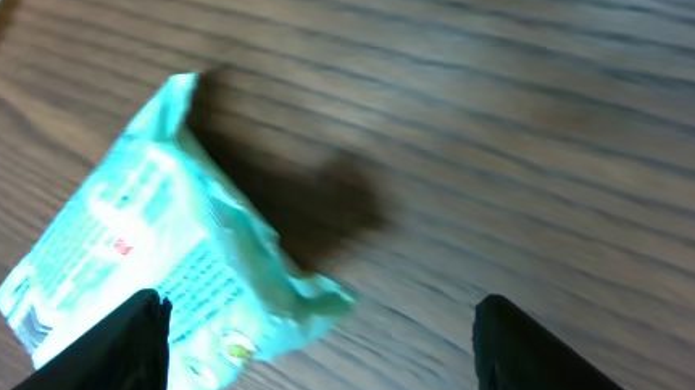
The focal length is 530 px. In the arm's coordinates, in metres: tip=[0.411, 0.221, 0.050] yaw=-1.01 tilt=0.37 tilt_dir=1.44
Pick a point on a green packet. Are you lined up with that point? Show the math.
Green packet: at (155, 228)
Where the gripper would land: (392, 215)
Offset right in the picture ≈ -0.058 m
Offset up in the picture ≈ 0.000 m
Picture right, in the arm's axes = (cos(yaw), sin(yaw)) = (cos(-1.01), sin(-1.01)) = (0.532, -0.847)
Picture up, in the arm's axes = (-sin(yaw), cos(yaw)) = (0.847, 0.532)
Move = offset right × picture right + offset up × picture up = -0.058 × (0.532, -0.847) + 0.000 × (0.847, 0.532) = (-0.031, 0.049) m
Target = tip + move = (0.411, 0.221) + (-0.031, 0.049) = (0.380, 0.270) m
Length of the move = √((-0.031)² + 0.049²) = 0.058 m
Lined up (within 0.02 m)? 0.058 ≥ 0.02, so no
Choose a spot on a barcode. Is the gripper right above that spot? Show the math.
Barcode: at (29, 331)
Where the gripper would land: (392, 215)
Offset right in the picture ≈ -0.111 m
Offset up in the picture ≈ -0.043 m
Picture right, in the arm's axes = (cos(yaw), sin(yaw)) = (cos(-1.01), sin(-1.01)) = (0.532, -0.847)
Picture up, in the arm's axes = (-sin(yaw), cos(yaw)) = (0.847, 0.532)
Move = offset right × picture right + offset up × picture up = -0.111 × (0.532, -0.847) + (-0.043) × (0.847, 0.532) = (-0.095, 0.071) m
Target = tip + move = (0.411, 0.221) + (-0.095, 0.071) = (0.316, 0.292) m
Length of the move = √((-0.095)² + 0.071²) = 0.119 m
Lined up (within 0.02 m)? 0.119 ≥ 0.02, so no
